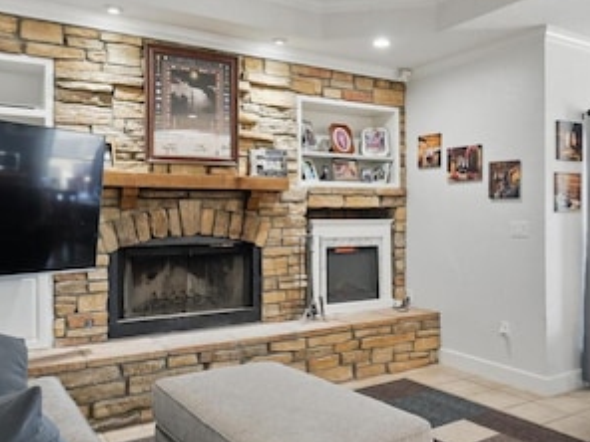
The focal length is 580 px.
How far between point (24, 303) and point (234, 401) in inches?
79.4

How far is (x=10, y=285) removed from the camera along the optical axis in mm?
3741

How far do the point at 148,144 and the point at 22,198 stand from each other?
3.27 feet

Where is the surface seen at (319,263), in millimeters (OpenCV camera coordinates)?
(221, 351, 4790)

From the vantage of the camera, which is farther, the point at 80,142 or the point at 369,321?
the point at 369,321

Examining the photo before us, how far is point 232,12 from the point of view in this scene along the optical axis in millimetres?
3988

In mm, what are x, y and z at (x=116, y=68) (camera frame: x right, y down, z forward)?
(-1172, -1019, 4028)

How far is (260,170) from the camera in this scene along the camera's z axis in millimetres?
4459

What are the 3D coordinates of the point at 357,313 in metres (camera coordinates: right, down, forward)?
(0.55, 0.79, 4.92)

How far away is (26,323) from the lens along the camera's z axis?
3.78m

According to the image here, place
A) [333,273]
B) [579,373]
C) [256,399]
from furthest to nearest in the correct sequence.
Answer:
[333,273]
[579,373]
[256,399]

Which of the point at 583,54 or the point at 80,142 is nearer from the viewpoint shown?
the point at 80,142

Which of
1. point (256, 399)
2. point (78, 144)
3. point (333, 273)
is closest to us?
point (256, 399)

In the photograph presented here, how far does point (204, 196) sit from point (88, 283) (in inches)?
39.2

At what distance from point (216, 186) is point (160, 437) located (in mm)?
1869

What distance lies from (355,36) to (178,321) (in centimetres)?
245

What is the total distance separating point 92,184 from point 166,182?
20.3 inches

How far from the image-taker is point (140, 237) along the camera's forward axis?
413 cm

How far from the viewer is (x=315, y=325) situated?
4.47 meters

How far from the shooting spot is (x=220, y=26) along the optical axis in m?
4.10

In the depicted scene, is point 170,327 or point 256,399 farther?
point 170,327

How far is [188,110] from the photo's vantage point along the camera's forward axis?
13.9 ft

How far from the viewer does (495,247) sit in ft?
14.4
